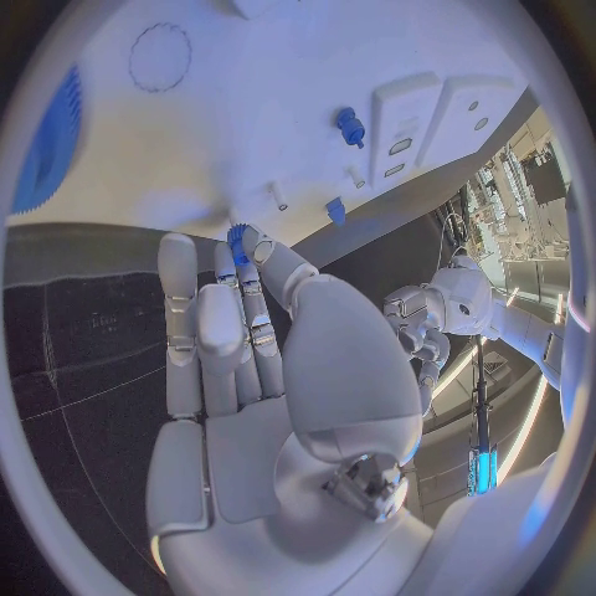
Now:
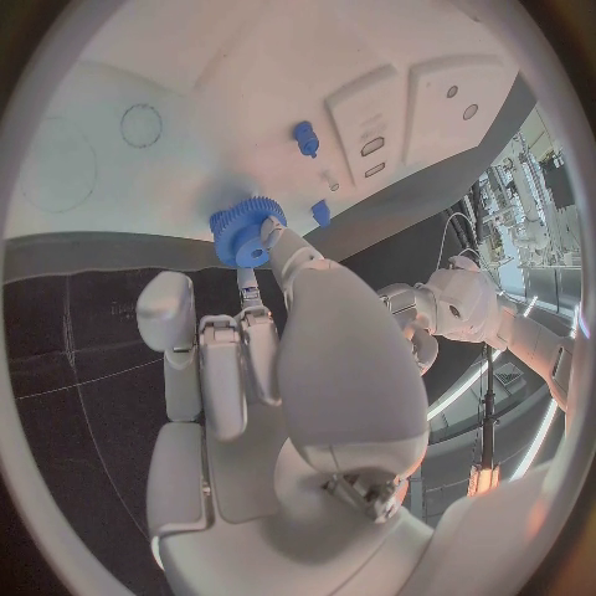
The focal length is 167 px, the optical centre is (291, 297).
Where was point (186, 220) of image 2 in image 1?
[191, 212]
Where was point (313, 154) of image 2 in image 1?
[360, 144]
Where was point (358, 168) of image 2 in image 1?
[381, 166]
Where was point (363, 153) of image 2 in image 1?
[390, 152]
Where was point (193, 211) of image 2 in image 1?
[201, 201]
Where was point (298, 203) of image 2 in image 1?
[314, 200]
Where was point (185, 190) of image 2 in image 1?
[197, 170]
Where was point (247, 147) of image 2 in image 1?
[285, 124]
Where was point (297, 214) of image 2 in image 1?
[310, 211]
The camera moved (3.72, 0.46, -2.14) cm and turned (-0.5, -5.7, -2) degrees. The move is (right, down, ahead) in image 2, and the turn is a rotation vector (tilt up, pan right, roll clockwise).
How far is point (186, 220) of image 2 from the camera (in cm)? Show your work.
Match in image 1: (191, 212)
Lens distortion: too large to triangulate
Depth by eye ≈ 13.3 cm
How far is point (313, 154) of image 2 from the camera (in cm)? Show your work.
Match in image 1: (360, 144)
Lens distortion: too large to triangulate
Depth by eye ≈ 9.6 cm
